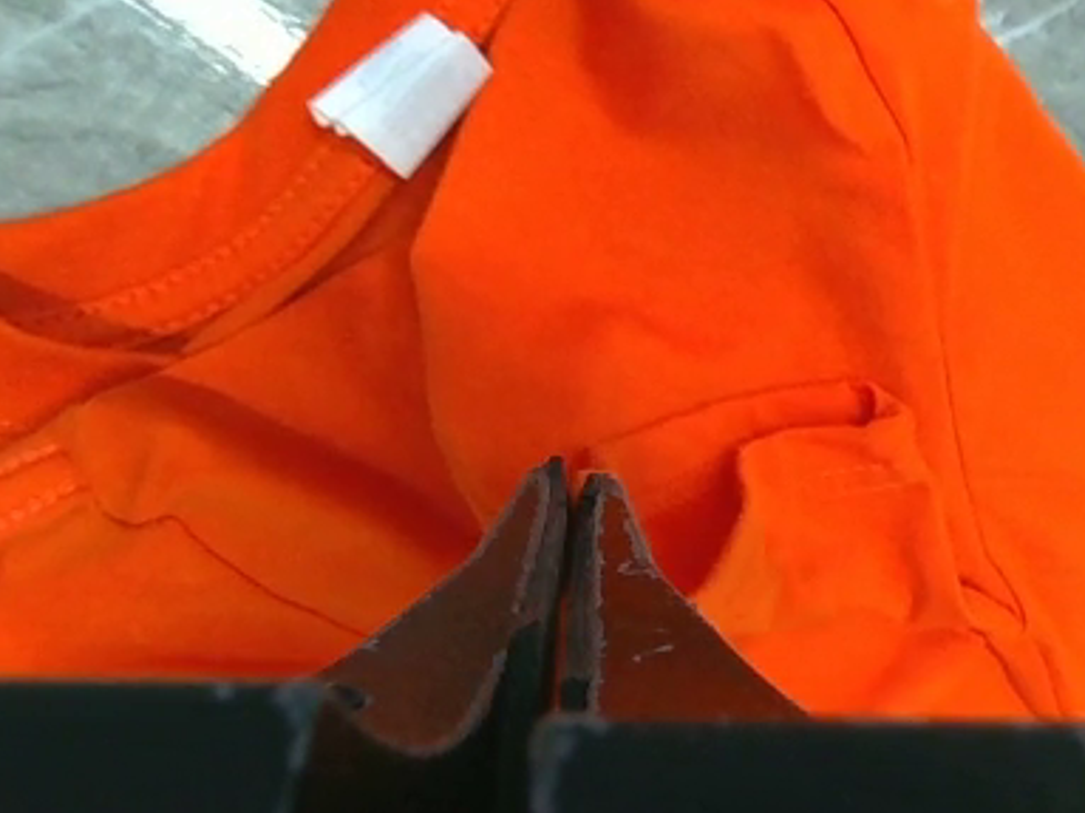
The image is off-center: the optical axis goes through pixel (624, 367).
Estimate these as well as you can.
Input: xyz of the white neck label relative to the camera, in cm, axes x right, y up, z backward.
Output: (-3.8, 4.9, -19.2)
